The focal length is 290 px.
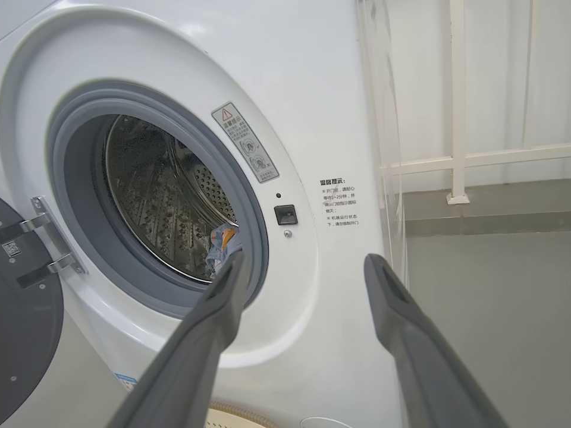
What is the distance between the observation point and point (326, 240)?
271 mm

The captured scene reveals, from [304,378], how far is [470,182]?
0.886 metres

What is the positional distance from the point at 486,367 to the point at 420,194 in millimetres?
600

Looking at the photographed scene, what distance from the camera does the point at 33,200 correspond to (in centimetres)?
42.3

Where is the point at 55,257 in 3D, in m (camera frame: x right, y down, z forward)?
(-0.352, 0.067, 0.450)

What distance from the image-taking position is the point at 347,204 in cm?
24.8

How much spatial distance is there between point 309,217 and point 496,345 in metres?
0.562

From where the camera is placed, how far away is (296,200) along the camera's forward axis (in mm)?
283

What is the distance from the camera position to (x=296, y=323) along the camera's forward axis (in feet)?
1.159

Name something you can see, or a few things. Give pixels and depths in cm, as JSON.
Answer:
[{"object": "white railing", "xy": [512, 154], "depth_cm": 81.8}]

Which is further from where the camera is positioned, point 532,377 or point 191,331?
point 532,377

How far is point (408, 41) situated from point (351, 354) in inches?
33.34

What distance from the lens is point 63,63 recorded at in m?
0.301

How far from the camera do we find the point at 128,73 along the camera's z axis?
28.1cm

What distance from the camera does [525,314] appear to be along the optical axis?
61.2 centimetres

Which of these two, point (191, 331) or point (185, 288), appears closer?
point (191, 331)

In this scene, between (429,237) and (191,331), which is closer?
(191,331)

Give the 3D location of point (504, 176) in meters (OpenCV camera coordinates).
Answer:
(0.714, -0.124, 0.904)
